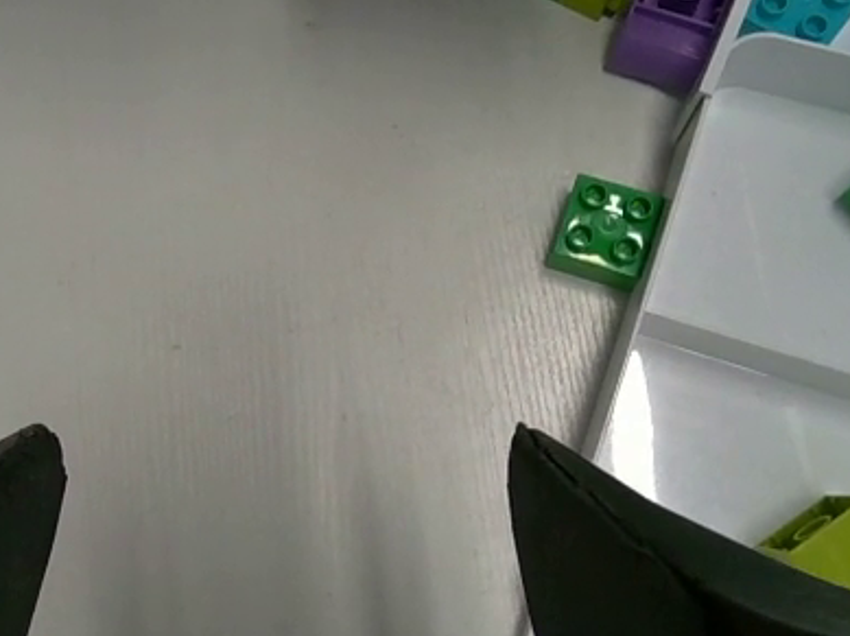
### Compared with panning right, does panning the camera left carry more or less chance of the small green brick at (604, 243) blocking the middle of the view?
less

### If the small green brick at (604, 243) were nudged toward the picture's centre line, which way would it travel, left or right?
left

